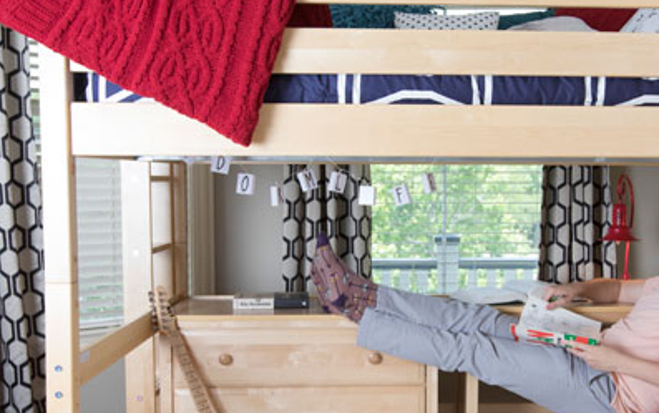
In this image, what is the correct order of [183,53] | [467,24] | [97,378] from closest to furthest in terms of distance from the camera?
[183,53] < [467,24] < [97,378]

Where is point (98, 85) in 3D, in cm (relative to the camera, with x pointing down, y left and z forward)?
(-27, 51, 207)

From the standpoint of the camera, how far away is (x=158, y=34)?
76.8 inches

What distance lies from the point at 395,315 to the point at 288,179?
89 centimetres

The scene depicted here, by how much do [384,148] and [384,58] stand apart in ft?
0.66

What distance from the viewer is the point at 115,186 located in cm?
368

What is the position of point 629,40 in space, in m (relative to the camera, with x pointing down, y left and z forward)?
(-0.38, -0.69, 1.99)

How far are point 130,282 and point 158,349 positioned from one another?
0.23 metres

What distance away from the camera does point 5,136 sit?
3.15m

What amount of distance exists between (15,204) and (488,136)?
1.88m

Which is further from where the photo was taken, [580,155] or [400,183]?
[400,183]

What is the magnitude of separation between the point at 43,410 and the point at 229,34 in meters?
1.88

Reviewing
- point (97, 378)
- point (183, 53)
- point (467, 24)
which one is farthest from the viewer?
point (97, 378)

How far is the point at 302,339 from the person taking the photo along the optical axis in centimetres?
285

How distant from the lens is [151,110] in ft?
6.67

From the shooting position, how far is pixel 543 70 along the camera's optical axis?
2005 millimetres

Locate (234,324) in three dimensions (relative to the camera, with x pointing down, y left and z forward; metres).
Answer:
(0.38, 0.30, 2.85)

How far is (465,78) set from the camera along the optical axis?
6.71 feet

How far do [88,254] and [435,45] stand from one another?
6.80 feet

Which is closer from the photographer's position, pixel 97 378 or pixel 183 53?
pixel 183 53

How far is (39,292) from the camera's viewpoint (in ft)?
10.7

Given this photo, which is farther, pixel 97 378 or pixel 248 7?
pixel 97 378

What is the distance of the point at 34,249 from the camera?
326cm
